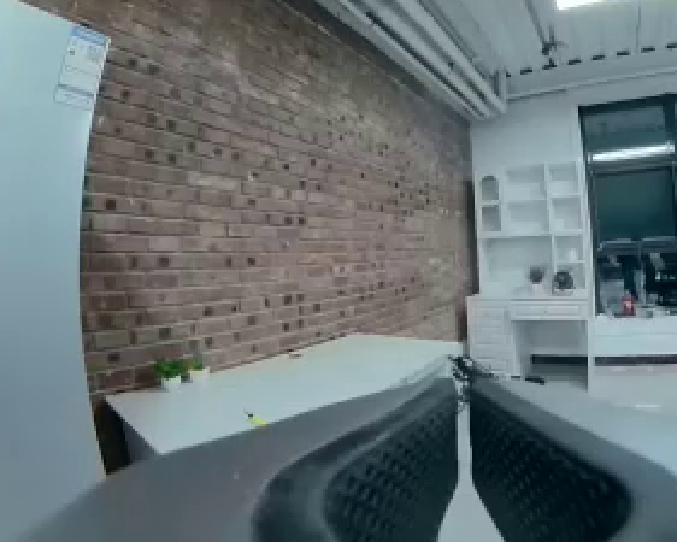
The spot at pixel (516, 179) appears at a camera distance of 2.82m.
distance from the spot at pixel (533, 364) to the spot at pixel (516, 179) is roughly 1.71m
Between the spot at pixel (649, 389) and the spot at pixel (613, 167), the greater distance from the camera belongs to the spot at pixel (613, 167).
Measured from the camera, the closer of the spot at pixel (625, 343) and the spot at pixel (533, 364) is the spot at pixel (625, 343).
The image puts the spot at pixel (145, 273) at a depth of 1.20m.
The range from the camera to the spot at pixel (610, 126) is 2.61m.
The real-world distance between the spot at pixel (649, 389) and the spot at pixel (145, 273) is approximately 3.01m.
